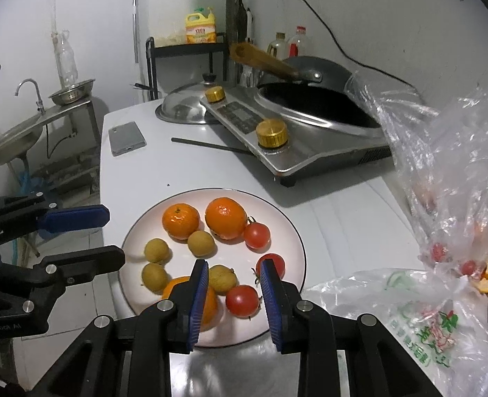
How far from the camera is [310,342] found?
0.186 feet

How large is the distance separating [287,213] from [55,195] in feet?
5.74

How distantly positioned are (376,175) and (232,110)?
0.30 m

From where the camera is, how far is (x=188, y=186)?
309 millimetres

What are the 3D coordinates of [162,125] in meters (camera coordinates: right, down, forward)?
(-0.198, -0.183, 0.486)

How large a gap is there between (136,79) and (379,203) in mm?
1450

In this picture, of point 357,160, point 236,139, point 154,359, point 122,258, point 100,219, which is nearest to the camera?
point 154,359

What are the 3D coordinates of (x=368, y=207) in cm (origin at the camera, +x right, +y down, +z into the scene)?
(19.3, 1.2, 29.5)

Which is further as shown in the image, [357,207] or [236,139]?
[236,139]

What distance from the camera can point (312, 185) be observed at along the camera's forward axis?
0.33 metres

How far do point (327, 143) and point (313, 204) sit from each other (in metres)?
0.09

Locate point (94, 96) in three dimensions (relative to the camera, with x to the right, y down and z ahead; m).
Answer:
(-0.994, -0.710, 1.071)

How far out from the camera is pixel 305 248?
236 mm

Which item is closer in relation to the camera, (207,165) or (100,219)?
(100,219)

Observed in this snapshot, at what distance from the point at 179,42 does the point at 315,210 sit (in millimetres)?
990

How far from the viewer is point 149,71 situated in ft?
2.87

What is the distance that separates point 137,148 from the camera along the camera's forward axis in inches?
15.65

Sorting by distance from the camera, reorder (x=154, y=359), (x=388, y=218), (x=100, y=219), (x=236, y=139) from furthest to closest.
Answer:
(x=236, y=139), (x=388, y=218), (x=100, y=219), (x=154, y=359)

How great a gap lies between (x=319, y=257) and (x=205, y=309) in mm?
142

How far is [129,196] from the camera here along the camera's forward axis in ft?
0.94

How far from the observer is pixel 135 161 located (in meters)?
0.36

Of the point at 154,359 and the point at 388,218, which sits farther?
the point at 388,218

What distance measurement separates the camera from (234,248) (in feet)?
0.73
